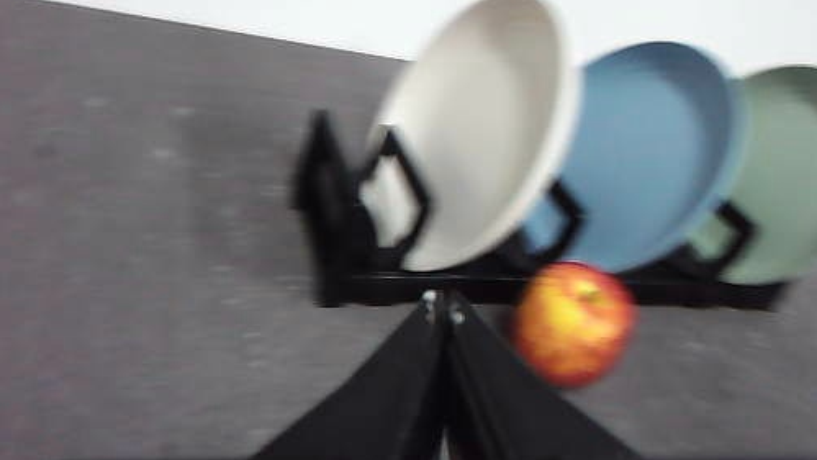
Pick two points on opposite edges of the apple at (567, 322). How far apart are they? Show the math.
True size ≈ 6.6 cm
Edges: (521, 300), (621, 349)
Size in pixels = √((621 - 521)² + (349 - 300)²) = 111 px
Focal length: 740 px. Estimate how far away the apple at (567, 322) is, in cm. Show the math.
Distance = focal length · true size / size in pixels = 740 · 6.6 / 111 = 44.0 cm
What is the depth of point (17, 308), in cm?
39.0
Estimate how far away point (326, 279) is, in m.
0.465
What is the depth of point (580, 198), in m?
0.579
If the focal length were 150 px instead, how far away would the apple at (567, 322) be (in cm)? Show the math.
Distance = focal length · true size / size in pixels = 150 · 6.6 / 111 = 8.9 cm
